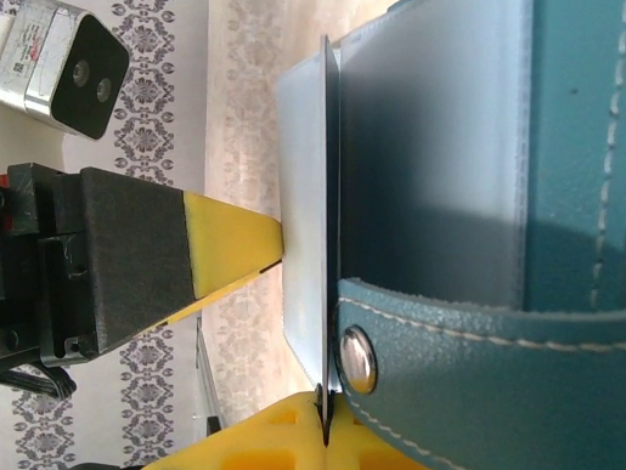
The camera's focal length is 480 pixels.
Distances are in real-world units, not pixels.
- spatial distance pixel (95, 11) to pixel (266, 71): 16 inches
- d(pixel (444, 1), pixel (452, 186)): 1 inch
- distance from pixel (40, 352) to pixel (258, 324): 5 inches
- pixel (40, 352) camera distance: 6 inches
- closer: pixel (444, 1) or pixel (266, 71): pixel (444, 1)
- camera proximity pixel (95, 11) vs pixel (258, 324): pixel (258, 324)
